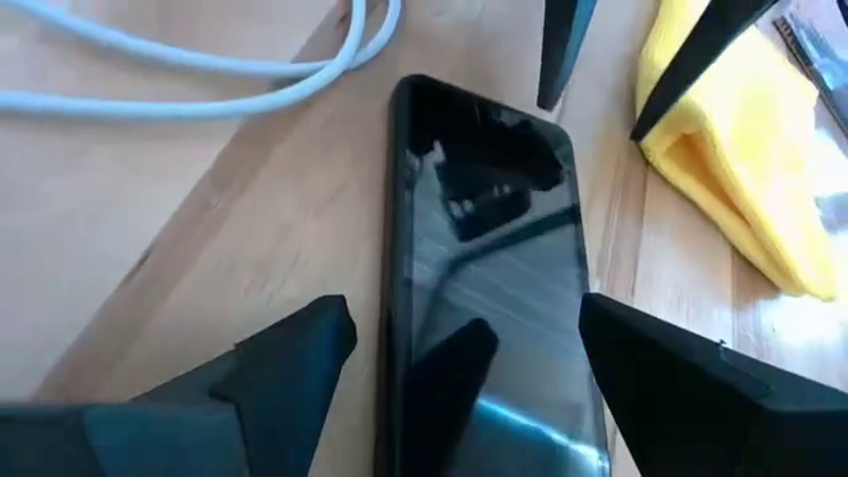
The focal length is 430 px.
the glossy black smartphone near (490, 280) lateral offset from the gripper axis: right: 0.8 centimeters
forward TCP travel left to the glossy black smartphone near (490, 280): 1.5 centimeters
